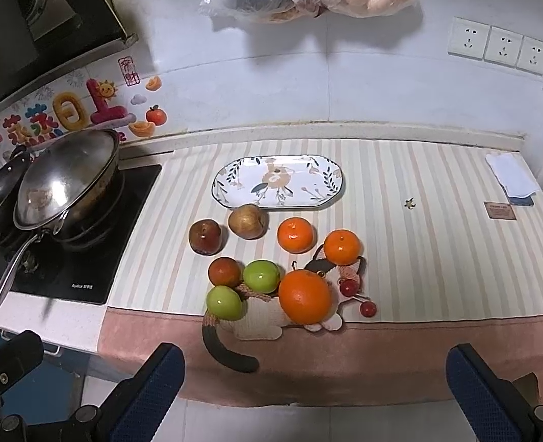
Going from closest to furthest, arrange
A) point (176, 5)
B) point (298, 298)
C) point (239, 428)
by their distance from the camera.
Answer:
point (298, 298) < point (176, 5) < point (239, 428)

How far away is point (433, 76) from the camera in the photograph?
1.928 ft

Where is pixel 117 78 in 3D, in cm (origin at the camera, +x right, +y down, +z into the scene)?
(-39.7, -36.5, 67.3)

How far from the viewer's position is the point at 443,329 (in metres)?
0.418

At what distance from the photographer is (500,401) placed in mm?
59

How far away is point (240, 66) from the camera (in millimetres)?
647

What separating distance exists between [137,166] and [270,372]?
2.162ft

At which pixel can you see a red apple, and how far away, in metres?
(204,236), 0.553 metres

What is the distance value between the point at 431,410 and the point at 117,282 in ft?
3.728

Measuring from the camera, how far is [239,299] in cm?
48.6

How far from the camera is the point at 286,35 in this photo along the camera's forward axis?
0.578 m

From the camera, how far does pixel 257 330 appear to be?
1.556 ft

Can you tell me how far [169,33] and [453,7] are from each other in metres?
0.592

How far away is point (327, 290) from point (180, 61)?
1.934ft

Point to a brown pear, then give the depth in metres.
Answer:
(246, 221), 0.558 metres

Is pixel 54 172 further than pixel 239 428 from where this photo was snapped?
No

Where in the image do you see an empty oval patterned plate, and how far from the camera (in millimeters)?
[236, 185], 689 millimeters

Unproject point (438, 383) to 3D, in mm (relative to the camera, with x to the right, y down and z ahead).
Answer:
(265, 260, 408)

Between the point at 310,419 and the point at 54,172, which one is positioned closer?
the point at 54,172

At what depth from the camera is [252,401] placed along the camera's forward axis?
507 millimetres
